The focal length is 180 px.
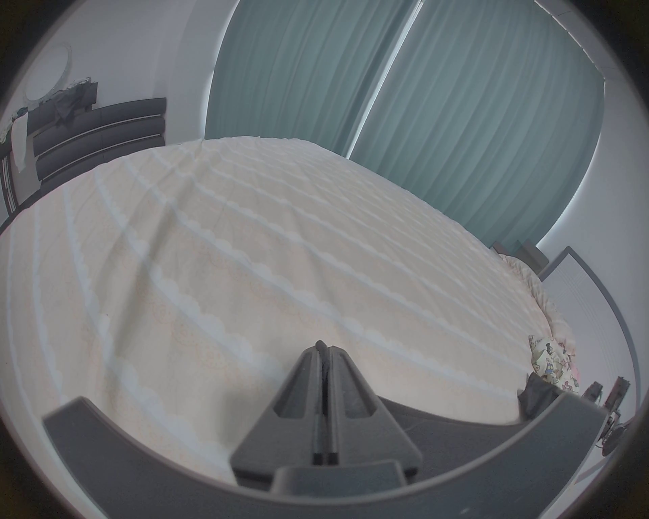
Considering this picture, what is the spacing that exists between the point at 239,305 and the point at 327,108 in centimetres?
144.2

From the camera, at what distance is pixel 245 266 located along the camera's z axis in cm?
18.2

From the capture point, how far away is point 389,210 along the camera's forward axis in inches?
19.37

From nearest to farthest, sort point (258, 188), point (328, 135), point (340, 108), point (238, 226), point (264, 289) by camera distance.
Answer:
point (264, 289) → point (238, 226) → point (258, 188) → point (340, 108) → point (328, 135)

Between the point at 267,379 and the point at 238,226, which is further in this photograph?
the point at 238,226

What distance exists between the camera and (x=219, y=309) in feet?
0.457

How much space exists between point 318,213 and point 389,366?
265 millimetres

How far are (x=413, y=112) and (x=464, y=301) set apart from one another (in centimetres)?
123.4

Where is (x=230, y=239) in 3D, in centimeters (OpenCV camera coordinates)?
(-11.3, -2.5, 20.1)

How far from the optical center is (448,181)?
1.038 m

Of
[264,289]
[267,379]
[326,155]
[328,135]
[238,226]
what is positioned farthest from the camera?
[328,135]

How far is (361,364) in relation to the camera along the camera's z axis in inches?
5.87

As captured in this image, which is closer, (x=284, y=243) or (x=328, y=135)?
(x=284, y=243)

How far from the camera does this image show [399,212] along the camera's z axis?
1.701 ft

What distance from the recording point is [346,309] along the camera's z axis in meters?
0.190

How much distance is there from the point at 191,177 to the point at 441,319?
49.7 centimetres

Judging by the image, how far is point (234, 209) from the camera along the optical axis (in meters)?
0.244

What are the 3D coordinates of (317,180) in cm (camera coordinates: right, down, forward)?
(-1.6, -21.5, 45.5)

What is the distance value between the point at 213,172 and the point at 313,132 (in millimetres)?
1186

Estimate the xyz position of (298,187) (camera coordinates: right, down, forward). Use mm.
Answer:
(-54, -162, 378)

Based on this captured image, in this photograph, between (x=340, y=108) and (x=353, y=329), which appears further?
(x=340, y=108)

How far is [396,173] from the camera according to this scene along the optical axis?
1.147 m

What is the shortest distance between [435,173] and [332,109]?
2.817ft
